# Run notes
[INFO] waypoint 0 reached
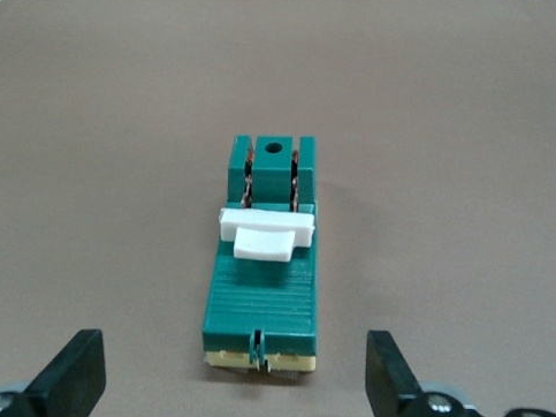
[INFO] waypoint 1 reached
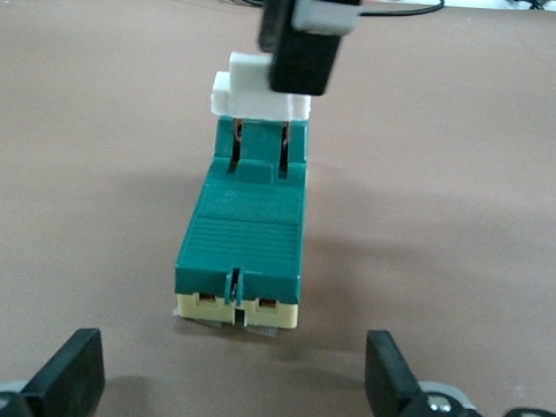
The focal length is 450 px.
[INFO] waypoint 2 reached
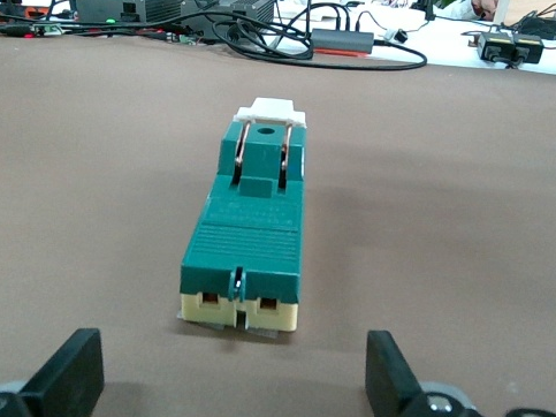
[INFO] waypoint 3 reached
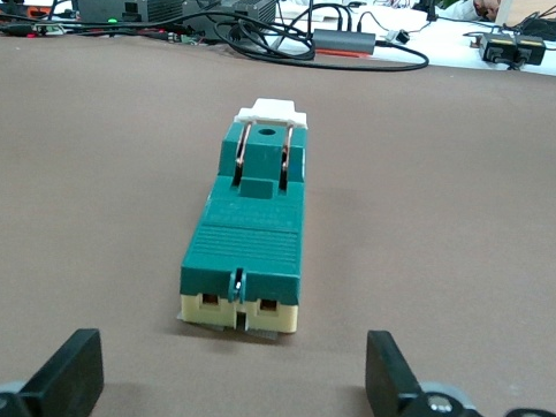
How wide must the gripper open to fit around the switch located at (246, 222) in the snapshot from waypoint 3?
4.3 cm
